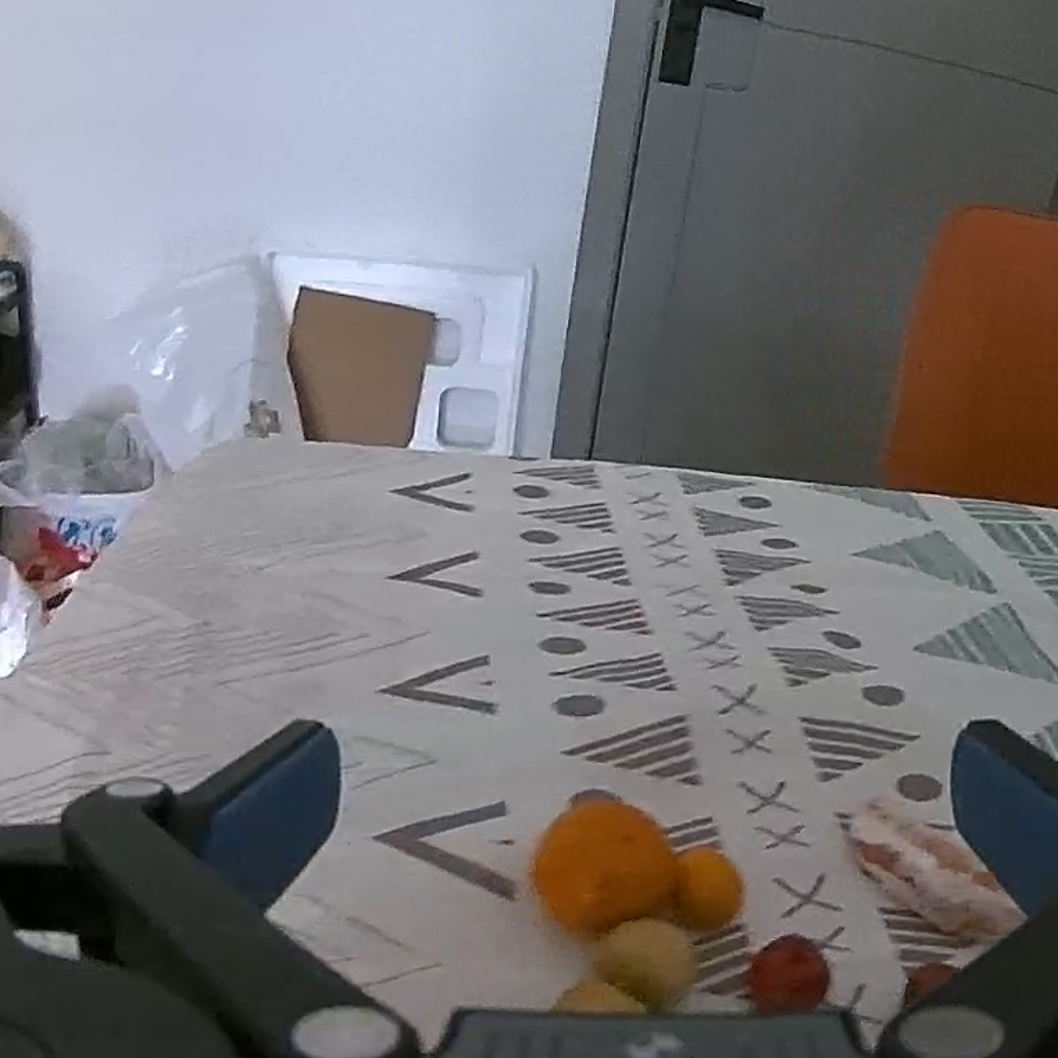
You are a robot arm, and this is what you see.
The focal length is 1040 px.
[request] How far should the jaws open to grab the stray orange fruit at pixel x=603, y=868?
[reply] about 42mm
